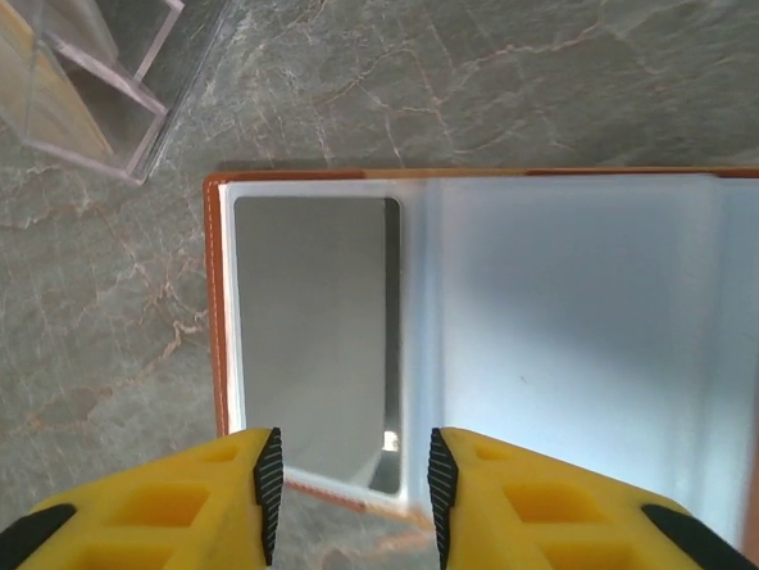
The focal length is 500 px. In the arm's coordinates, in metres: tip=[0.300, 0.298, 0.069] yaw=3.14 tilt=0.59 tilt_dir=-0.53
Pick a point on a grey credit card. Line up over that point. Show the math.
Grey credit card: at (310, 324)
Going straight down, the gripper lands at: (437, 374)
Gap right in the picture ~ -0.041 m
Gap up in the picture ~ 0.007 m
Picture right, in the arm's axes = (cos(yaw), sin(yaw)) = (cos(3.14), sin(3.14)) = (-1.000, 0.002)
Picture up, in the arm's axes = (-sin(yaw), cos(yaw)) = (-0.002, -1.000)
Move = gap right * picture right + gap up * picture up = -0.041 * (-1.000, 0.002) + 0.007 * (-0.002, -1.000) = (0.041, -0.007) m
Goal = tip + move = (0.300, 0.298) + (0.041, -0.007) = (0.341, 0.291) m
Distance to move = sqrt(0.041**2 + (-0.007)**2) = 0.042 m
Already lined up (within 0.02 m)? 0.042 >= 0.02, so no
